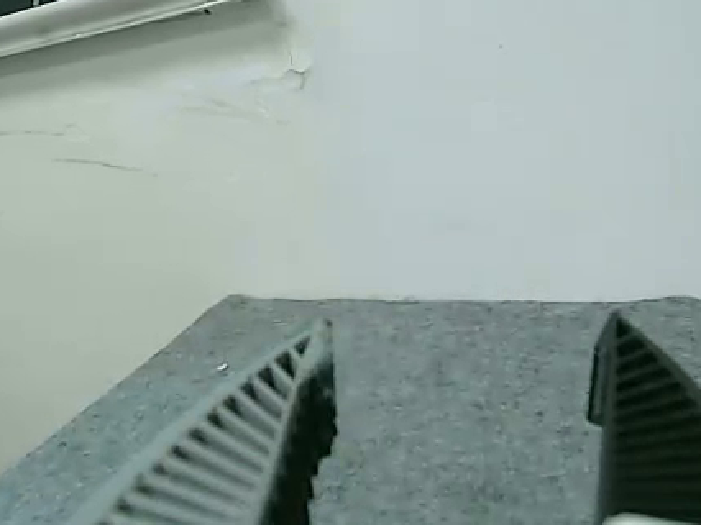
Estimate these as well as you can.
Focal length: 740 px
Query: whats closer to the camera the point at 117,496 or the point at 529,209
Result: The point at 117,496
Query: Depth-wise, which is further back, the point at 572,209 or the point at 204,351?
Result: The point at 204,351
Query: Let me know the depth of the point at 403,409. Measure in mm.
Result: 433 millimeters
